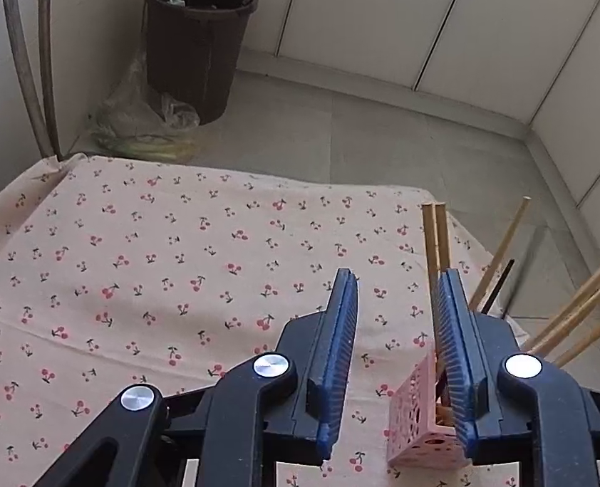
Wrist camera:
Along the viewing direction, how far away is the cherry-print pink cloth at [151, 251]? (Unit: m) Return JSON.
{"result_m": 0.433}
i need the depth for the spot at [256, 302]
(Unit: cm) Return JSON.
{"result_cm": 41.8}
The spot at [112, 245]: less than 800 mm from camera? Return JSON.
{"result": true}
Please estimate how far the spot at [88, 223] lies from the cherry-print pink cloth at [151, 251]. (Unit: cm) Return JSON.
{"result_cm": 8.4}
